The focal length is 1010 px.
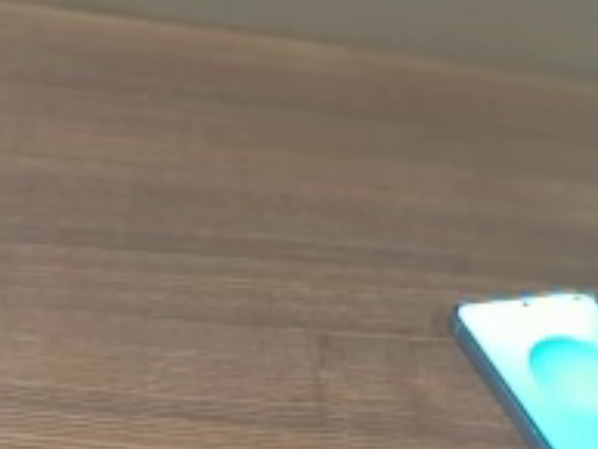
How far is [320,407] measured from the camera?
1.181 ft

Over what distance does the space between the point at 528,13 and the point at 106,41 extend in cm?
26.3

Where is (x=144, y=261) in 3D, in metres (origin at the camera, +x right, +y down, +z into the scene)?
(-0.064, 0.015, 0.409)

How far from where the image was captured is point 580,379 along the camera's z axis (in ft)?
1.273

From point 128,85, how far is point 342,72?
0.132 metres

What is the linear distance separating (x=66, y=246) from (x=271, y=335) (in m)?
0.092

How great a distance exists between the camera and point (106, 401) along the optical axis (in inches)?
13.47

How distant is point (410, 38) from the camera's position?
0.635 metres

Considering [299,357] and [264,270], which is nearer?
[299,357]

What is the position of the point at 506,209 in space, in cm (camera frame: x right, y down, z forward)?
(10.1, -0.8, 49.9)

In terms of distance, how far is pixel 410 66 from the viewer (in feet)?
2.032

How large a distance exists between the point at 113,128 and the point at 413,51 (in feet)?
0.755

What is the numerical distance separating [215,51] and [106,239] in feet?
0.664

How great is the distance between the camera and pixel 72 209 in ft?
1.411

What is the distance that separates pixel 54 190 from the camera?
439 mm

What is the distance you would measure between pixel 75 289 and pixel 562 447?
0.610 feet

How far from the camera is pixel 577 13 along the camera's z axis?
63.5cm

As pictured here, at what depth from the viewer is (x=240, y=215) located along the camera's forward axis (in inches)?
17.75

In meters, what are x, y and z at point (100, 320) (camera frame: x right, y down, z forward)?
(-0.074, 0.035, 0.374)
